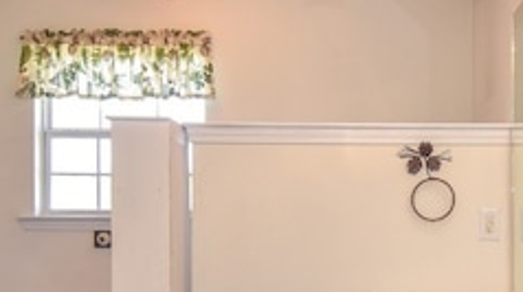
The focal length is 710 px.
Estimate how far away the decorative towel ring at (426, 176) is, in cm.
273.8
